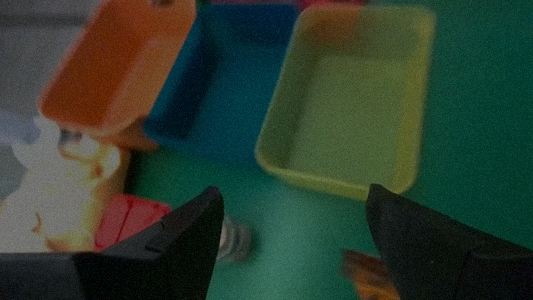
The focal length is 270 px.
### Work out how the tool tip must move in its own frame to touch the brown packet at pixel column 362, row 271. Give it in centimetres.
4.0 centimeters to the right, 5.4 centimeters down and 1.8 centimeters forward

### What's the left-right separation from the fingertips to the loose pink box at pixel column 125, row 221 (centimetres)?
13.5 centimeters to the left

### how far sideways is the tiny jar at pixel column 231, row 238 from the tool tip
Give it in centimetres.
4.6 centimeters to the left

